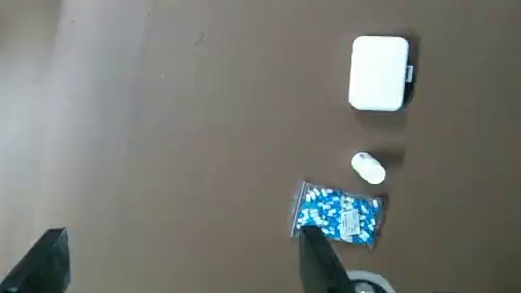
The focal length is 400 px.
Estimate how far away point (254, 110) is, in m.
0.62
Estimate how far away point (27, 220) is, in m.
0.65
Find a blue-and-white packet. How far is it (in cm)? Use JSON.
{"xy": [346, 216], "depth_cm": 63.5}
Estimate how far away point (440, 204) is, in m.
0.64
